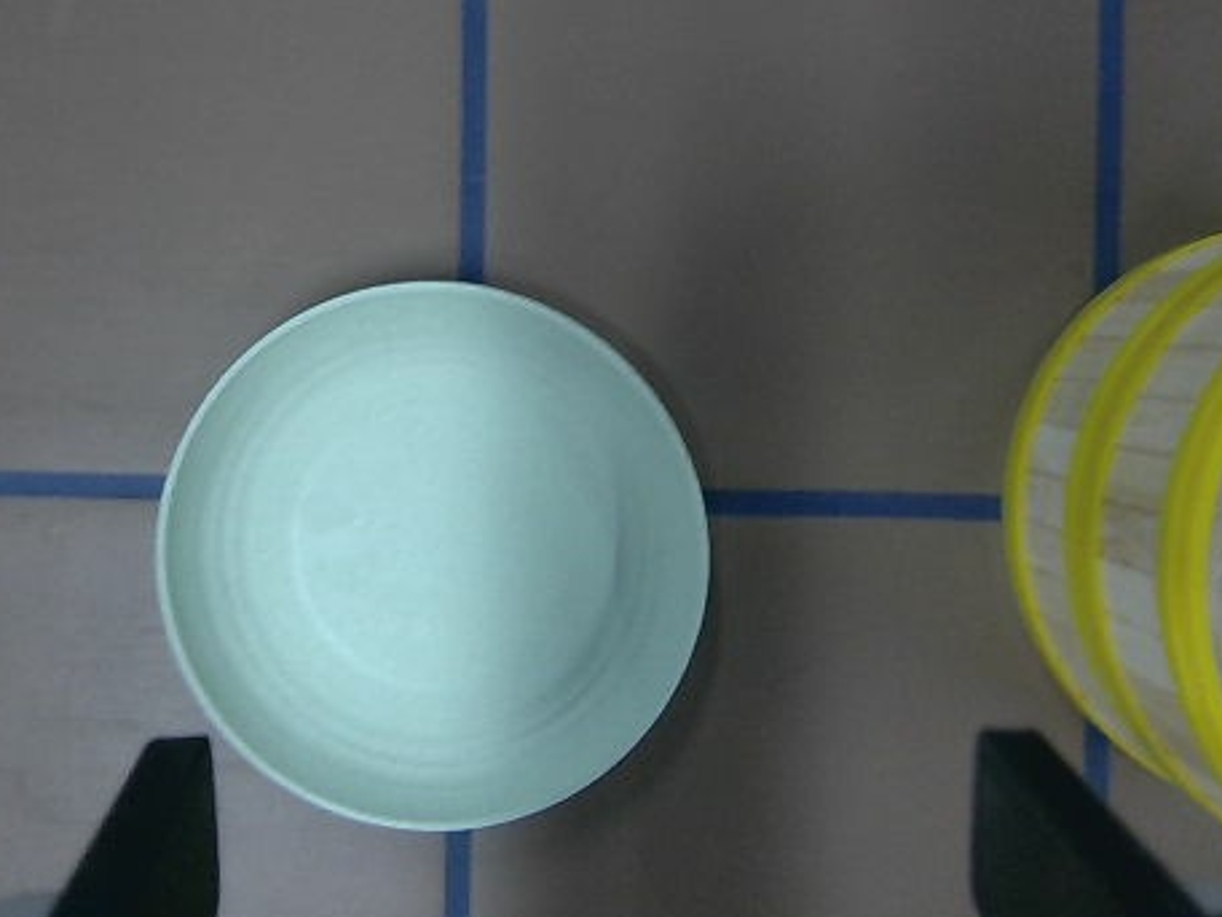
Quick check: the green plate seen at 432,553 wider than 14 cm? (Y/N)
Y.

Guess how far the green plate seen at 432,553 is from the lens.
494 mm.

